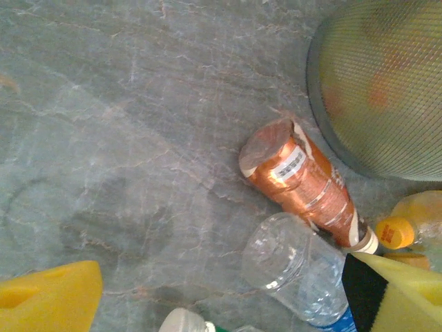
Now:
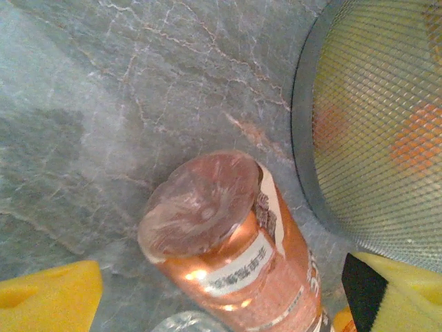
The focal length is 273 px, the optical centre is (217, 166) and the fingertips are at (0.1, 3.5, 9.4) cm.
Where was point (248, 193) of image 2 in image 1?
[287, 130]
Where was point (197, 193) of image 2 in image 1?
[263, 143]
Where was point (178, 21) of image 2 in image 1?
[234, 64]
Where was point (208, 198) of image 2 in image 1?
[269, 142]
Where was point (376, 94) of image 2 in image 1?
[352, 73]
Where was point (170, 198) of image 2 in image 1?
[251, 149]
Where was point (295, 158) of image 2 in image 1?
[319, 126]
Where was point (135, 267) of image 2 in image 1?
[238, 196]
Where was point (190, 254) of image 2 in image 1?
[267, 161]
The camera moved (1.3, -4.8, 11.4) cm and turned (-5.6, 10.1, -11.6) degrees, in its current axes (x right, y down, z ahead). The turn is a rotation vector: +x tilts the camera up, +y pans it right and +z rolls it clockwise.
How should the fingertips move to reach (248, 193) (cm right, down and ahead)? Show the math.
Match in image 1: (287, 130)
Lens distortion: small
Corrected for the turn = (287, 130) rotated by (5.6, -10.1, 11.6) degrees = (247, 114)
Shift in y = 114 - 193 = -79 px
Pixels from centre = 114 - 166 = -52 px
Depth = (focal length · move down - pixels from centre · move ahead) / shift = (273 · (-4.8) - (-52) · 11.4) / (-79) = (-1310.4 - (-592.8)) / (-79) = -717.6 / (-79) = 9.1 cm
Right of the camera = (x - centre x) · depth / focal length = (248 - 217) · 9.1 / 273 = 1.0 cm
Down from the camera = (y - centre y) · depth / focal length = (193 - 166) · 9.1 / 273 = 0.9 cm
Offset = (right, down, depth) - fingertips = (1.0, 0.9, 9.1) - (0.1, 3.5, 9.4) = (0.9, -2.6, -0.3) cm
Between the fingers? no
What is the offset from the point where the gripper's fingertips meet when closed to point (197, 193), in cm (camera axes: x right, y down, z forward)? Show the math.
Match in image 1: (263, 143)
Lens distortion: small
Corrected for the turn = (263, 143) rotated by (5.6, -10.1, 11.6) degrees = (221, 121)
Shift in y = 121 - 193 = -72 px
Pixels from centre = 121 - 166 = -45 px
Depth = (focal length · move down - pixels from centre · move ahead) / shift = (273 · (-4.8) - (-45) · 11.4) / (-72) = (-1310.4 - (-513)) / (-72) = -797.4 / (-72) = 11.1 cm
Right of the camera = (x - centre x) · depth / focal length = (197 - 217) · 11.1 / 273 = -0.8 cm
Down from the camera = (y - centre y) · depth / focal length = (193 - 166) · 11.1 / 273 = 1.1 cm
Offset = (right, down, depth) - fingertips = (-0.8, 1.1, 11.1) - (0.1, 3.5, 9.4) = (-0.9, -2.4, 1.7) cm
Between the fingers? no
